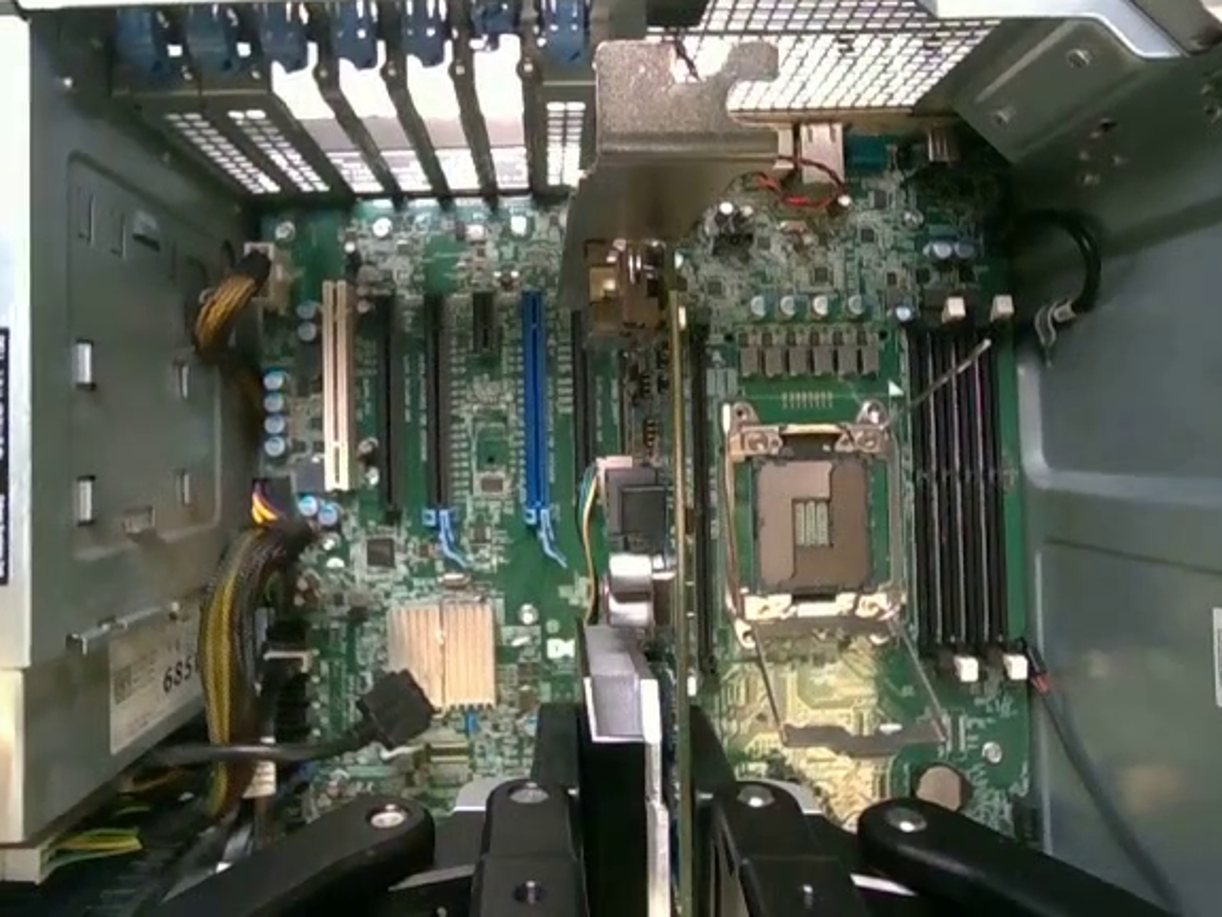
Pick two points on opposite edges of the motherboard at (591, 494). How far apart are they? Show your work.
Physical span ≈ 30.8 cm
Edges: (292, 504), (1020, 482)
Apparent span = √((1020 − 292)² + (504 − 482)²) = 728 px
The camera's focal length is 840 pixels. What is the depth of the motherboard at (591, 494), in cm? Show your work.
Depth = focal length × physical span ÷ apparent span = 840 × 30.8 ÷ 728 = 35.5 cm
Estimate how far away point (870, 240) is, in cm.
35.9
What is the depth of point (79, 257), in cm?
23.4
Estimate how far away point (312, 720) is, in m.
0.349
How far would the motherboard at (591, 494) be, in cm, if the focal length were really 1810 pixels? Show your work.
Depth = focal length × physical span ÷ apparent span = 1810 × 30.8 ÷ 728 = 76.6 cm
